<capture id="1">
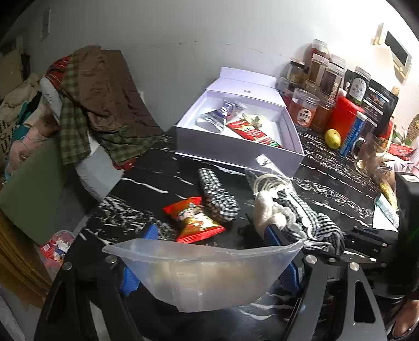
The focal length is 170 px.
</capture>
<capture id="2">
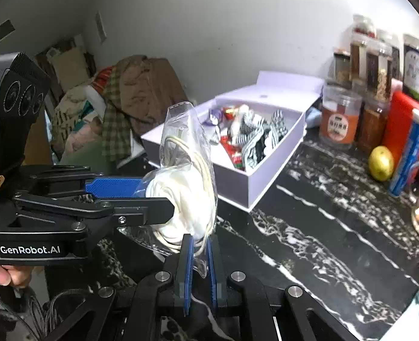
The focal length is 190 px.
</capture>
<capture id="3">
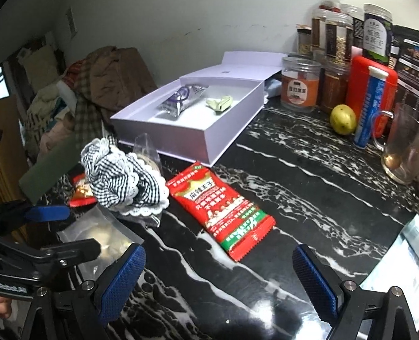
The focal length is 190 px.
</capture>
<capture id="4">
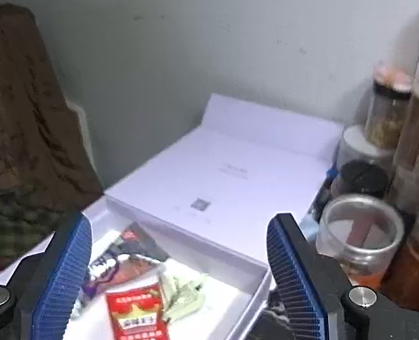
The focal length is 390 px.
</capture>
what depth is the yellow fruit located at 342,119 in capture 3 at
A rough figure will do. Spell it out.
Twenty-six centimetres.
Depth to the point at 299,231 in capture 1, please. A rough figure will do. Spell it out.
Fourteen centimetres.
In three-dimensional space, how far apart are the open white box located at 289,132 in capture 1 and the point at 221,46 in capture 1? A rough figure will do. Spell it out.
Forty-nine centimetres.
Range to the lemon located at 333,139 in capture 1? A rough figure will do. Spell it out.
Thirty-seven centimetres.
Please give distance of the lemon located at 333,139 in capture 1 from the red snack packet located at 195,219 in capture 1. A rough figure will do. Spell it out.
Forty-four centimetres.
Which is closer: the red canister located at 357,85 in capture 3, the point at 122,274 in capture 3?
The point at 122,274 in capture 3.
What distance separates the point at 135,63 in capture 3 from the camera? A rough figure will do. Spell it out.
Eighty centimetres.
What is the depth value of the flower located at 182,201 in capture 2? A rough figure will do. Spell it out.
Twelve centimetres.
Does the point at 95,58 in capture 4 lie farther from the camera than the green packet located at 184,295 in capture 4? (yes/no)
Yes.
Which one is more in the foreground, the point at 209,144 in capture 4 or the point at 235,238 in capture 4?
The point at 235,238 in capture 4.
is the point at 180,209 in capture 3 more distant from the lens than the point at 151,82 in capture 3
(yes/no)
No.
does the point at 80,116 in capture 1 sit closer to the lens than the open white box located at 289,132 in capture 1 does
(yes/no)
No.
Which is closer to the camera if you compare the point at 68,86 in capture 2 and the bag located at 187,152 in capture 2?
The bag located at 187,152 in capture 2.
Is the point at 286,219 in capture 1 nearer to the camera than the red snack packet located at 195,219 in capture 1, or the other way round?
The point at 286,219 in capture 1.
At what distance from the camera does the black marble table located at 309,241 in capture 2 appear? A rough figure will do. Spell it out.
Eighteen centimetres.
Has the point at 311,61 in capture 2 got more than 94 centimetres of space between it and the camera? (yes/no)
No.
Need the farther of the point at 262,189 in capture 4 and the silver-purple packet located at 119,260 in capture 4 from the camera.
The point at 262,189 in capture 4.
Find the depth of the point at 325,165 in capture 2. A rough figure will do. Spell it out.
Twenty-eight centimetres.
